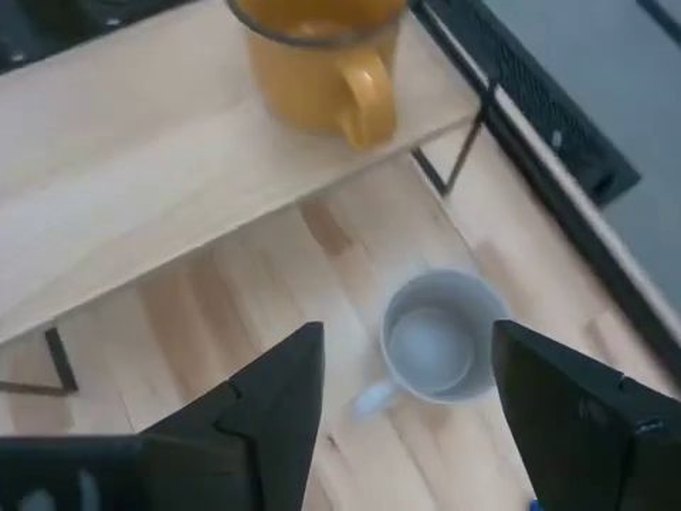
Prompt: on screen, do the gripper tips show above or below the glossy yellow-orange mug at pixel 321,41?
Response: below

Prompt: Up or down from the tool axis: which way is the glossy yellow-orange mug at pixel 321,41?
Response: up

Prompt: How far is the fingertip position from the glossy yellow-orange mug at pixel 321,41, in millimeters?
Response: about 184mm

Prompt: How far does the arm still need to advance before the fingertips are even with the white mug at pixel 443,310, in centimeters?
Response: about 28.5cm

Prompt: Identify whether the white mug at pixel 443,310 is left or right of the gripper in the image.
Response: right

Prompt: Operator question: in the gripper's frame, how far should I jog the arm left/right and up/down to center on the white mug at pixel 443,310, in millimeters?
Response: right by 63mm, down by 138mm

